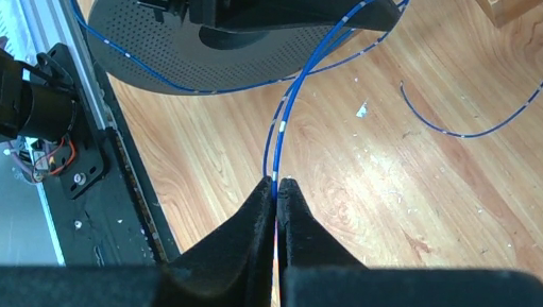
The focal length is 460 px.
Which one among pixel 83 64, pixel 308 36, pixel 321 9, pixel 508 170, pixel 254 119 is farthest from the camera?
pixel 83 64

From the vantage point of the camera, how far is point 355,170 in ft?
1.230

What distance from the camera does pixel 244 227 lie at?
0.330ft

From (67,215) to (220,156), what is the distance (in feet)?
0.721

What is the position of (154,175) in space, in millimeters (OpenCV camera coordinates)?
(-122, 23, 490)

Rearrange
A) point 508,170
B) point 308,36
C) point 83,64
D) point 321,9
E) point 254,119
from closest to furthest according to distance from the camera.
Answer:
point 321,9 < point 508,170 < point 308,36 < point 254,119 < point 83,64

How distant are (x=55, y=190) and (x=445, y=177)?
0.449 m

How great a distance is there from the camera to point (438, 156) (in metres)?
0.342

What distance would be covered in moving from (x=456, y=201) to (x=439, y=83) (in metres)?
0.091

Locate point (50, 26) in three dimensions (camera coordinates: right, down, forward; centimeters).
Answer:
(-29.6, -17.2, 62.1)

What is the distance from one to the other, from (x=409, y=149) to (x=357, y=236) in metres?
0.081

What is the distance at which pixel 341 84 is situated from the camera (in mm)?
391

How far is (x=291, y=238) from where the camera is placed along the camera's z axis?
0.093 meters

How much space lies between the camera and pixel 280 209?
0.114 metres

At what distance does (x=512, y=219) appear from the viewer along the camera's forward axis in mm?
311

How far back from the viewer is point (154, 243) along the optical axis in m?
0.484

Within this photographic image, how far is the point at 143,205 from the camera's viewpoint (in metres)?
0.498

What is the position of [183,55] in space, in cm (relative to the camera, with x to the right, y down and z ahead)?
(-6.5, -7.3, 34.0)

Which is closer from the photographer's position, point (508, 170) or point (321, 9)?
point (321, 9)

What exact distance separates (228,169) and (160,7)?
0.279 metres

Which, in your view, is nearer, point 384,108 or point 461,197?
point 461,197

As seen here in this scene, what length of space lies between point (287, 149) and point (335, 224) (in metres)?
0.080

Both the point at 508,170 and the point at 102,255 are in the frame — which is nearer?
the point at 508,170
